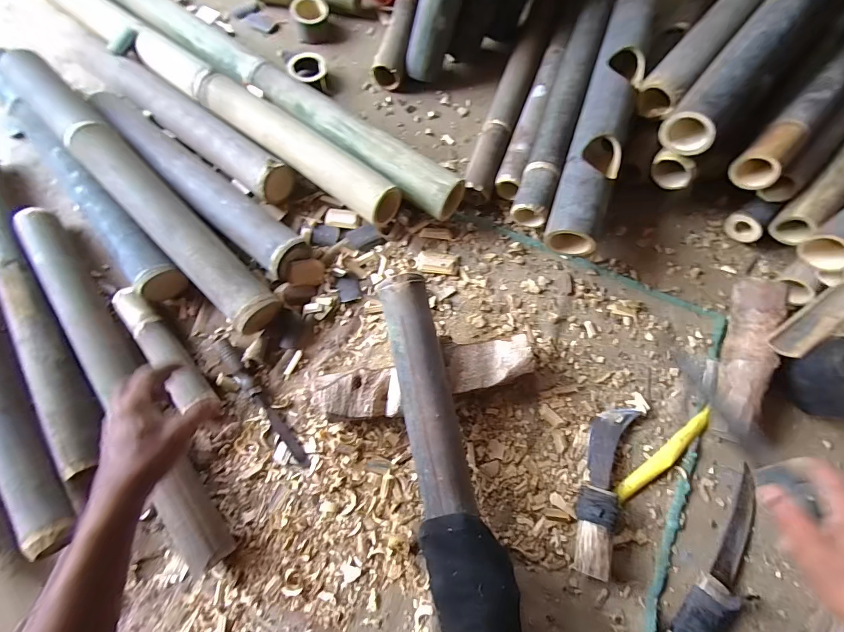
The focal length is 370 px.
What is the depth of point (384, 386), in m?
0.538
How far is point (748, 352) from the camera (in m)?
0.540
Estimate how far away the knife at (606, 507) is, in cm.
54.5
